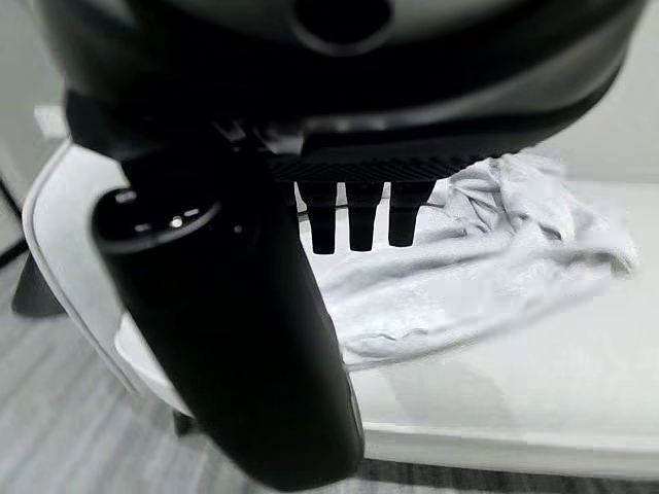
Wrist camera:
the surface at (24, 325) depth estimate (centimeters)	87
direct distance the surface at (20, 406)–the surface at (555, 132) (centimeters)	107
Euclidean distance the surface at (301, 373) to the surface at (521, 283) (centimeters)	38
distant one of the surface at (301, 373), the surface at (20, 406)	surface at (20, 406)
